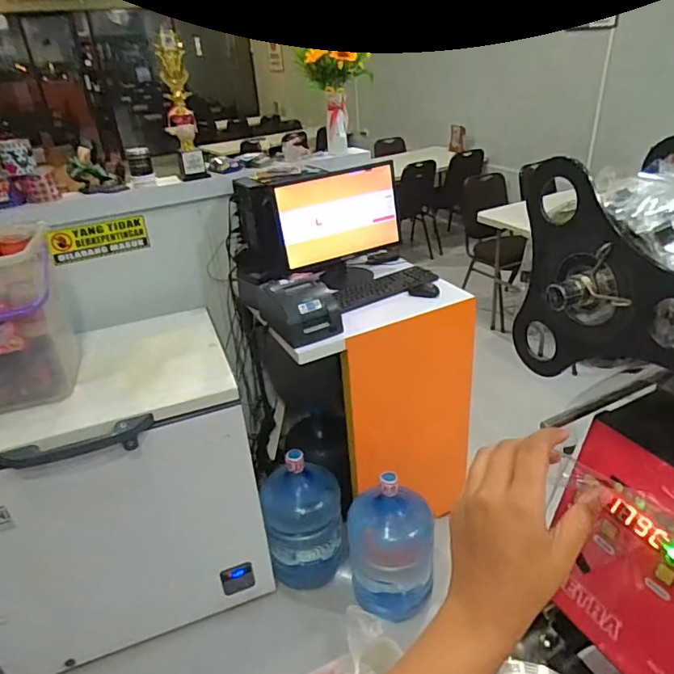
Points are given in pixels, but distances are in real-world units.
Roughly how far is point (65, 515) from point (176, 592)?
0.452 metres

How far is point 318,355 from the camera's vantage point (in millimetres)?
1427

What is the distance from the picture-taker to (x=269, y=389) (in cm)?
209.7

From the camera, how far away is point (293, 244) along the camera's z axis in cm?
168.2

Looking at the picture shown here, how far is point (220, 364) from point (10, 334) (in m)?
0.518

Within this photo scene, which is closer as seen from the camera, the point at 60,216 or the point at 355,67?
the point at 60,216

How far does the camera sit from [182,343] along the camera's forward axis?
1.499 meters

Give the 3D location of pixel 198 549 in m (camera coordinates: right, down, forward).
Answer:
(-0.418, 0.642, 1.558)

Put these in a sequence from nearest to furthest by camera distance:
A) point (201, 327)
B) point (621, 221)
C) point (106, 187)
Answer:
point (621, 221) < point (201, 327) < point (106, 187)

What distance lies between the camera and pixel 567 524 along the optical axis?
368mm

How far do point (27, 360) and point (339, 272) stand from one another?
0.975 metres

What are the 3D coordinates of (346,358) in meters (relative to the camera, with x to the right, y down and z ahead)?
(0.027, 0.062, 1.501)

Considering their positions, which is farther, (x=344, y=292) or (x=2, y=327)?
(x=344, y=292)

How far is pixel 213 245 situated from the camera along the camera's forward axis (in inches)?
73.97

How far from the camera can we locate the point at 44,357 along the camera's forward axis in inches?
51.46

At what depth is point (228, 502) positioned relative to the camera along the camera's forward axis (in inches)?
59.33

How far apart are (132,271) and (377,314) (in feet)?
2.891

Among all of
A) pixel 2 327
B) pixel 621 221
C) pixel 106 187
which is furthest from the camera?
pixel 106 187

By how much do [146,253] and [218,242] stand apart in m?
0.250

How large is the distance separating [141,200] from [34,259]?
0.531 m

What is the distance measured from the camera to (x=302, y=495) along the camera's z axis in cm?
167.9

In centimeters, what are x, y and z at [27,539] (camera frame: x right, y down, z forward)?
(-81.6, 53.3, 136.2)

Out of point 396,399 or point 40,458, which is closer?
point 40,458
